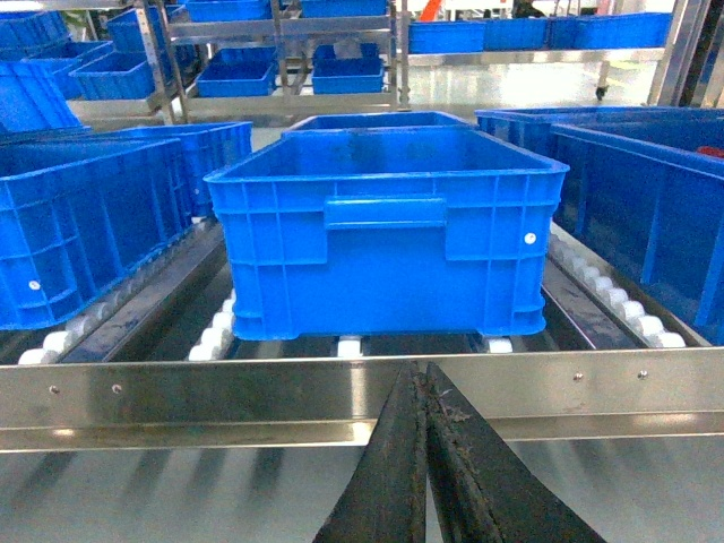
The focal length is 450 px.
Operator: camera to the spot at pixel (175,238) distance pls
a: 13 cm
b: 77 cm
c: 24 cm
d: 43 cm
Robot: b: 77 cm
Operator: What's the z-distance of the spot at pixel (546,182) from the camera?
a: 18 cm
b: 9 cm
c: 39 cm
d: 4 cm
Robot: c: 39 cm
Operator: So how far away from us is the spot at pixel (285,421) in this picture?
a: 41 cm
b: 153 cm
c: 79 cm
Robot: a: 41 cm
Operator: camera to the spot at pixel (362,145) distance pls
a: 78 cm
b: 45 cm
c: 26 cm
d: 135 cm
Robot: a: 78 cm
